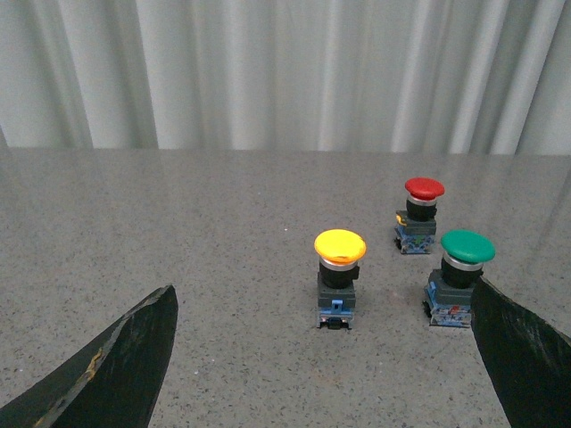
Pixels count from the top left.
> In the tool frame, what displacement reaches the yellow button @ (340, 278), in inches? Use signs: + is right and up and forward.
(1.2, -4.2, 5.2)
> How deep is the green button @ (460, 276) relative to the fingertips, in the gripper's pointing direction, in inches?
5.3
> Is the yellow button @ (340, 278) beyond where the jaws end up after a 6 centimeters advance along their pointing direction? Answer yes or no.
Yes
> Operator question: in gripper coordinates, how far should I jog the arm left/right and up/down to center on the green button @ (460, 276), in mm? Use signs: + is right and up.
(125, -108)
